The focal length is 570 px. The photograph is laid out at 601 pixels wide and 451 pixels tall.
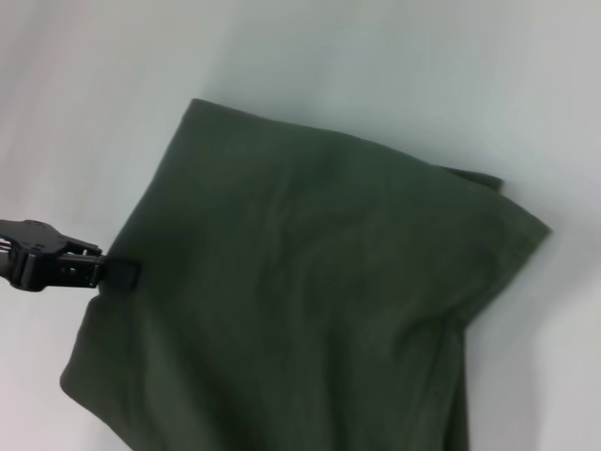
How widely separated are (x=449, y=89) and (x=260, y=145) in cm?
13.1

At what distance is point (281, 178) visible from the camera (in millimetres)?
376

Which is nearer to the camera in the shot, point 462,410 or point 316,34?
point 462,410

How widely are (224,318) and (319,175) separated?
0.111 metres

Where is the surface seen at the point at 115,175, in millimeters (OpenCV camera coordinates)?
(-163, -45, 489)

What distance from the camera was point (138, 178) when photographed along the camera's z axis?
47.0 cm

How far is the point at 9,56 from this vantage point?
623 mm

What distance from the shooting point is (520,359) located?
0.978 feet

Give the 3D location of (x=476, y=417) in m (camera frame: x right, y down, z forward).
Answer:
(0.089, 0.099, 0.298)

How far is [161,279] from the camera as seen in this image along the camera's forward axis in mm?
397

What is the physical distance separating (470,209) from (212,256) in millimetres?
172

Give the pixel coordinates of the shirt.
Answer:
[300, 301]

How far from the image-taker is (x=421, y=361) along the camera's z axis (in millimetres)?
307

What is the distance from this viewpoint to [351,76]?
15.83 inches

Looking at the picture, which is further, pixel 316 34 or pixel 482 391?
pixel 316 34

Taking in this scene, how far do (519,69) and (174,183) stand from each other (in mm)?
249

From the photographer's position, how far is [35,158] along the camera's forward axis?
547 millimetres

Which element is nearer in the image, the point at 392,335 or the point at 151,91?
the point at 392,335
